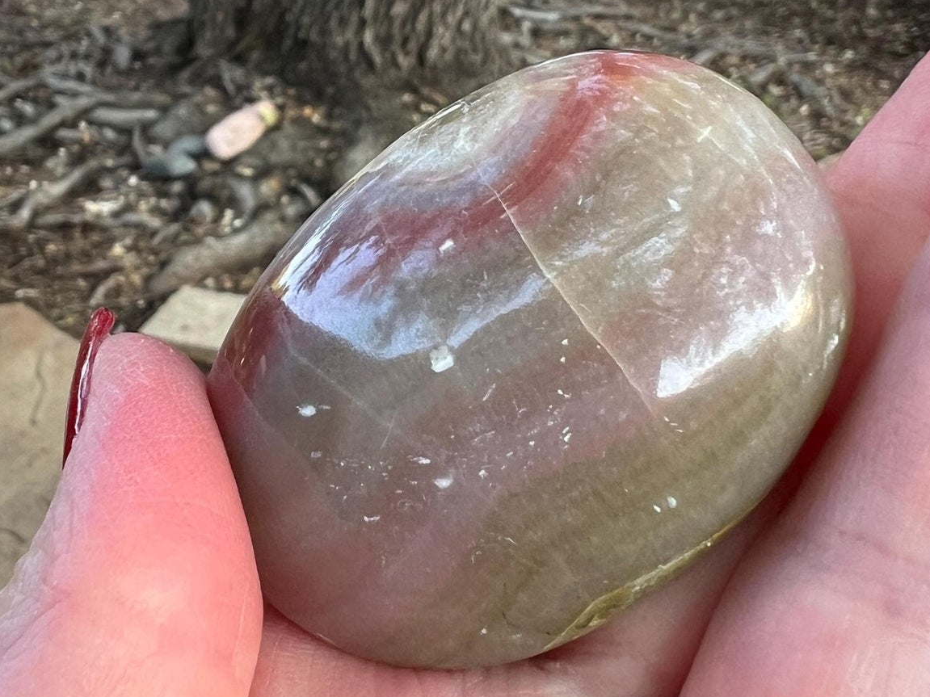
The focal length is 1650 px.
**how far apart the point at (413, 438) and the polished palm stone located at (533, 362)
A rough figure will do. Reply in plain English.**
The distance from the point at (413, 438) to the polished palm stone located at (533, 362) is 0.01 m.

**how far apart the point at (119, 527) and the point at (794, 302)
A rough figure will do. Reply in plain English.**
The distance from the point at (119, 527) to the point at (794, 302) is 0.05 m.

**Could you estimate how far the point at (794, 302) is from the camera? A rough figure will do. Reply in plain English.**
The camera is separated from the point at (794, 302) by 0.12 m.

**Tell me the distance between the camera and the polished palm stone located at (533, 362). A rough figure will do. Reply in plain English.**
The polished palm stone located at (533, 362) appears at a camera distance of 0.12 m.

